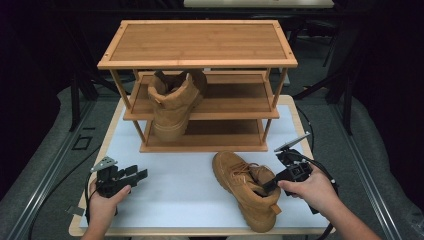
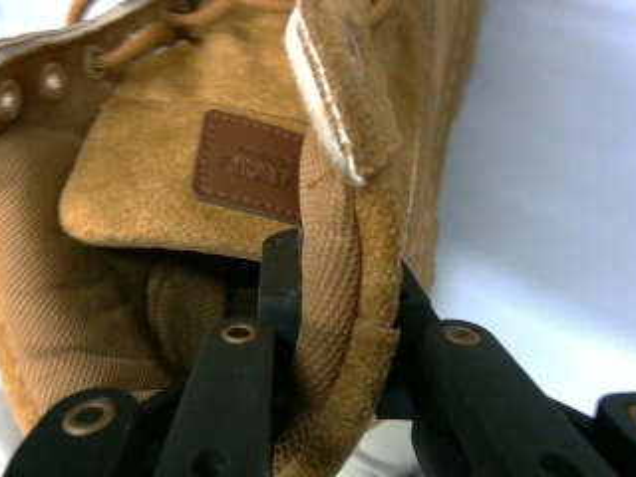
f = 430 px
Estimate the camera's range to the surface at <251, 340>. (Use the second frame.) about 0.072 m
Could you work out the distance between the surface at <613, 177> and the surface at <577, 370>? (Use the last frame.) about 0.082 m
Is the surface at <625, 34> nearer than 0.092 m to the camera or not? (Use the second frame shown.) no
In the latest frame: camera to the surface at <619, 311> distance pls about 0.186 m
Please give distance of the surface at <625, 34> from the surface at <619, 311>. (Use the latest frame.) about 0.110 m
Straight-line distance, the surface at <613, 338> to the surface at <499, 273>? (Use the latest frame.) about 0.050 m
